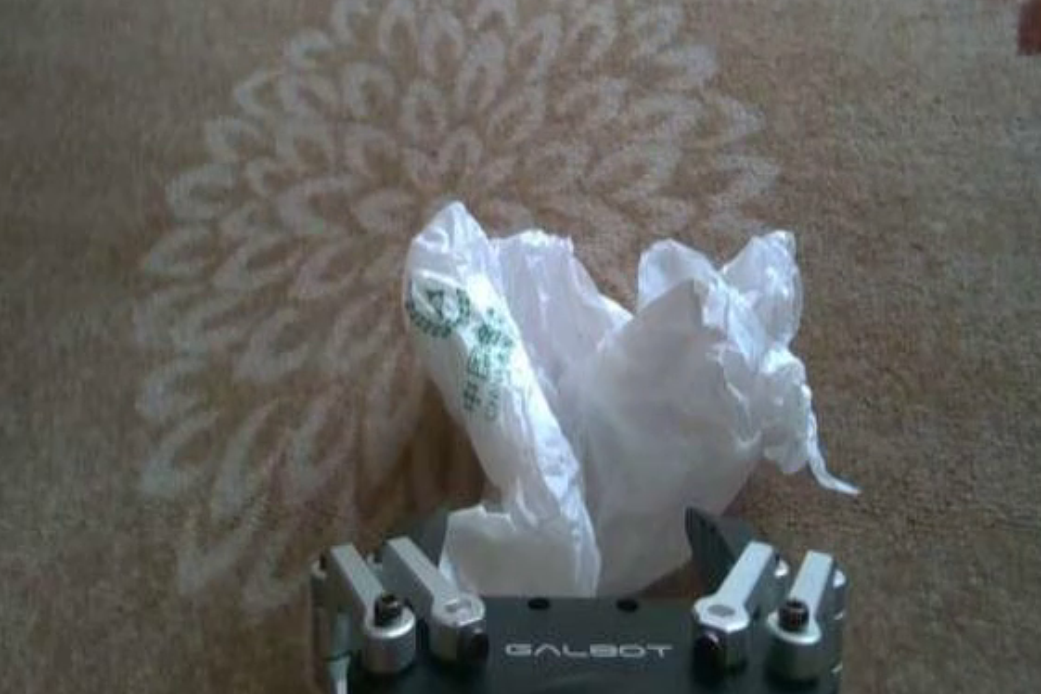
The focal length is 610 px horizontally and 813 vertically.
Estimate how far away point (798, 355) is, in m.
0.342
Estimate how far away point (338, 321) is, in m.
0.396
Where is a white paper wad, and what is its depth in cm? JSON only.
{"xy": [611, 420], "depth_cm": 27.7}
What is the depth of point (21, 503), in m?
0.373
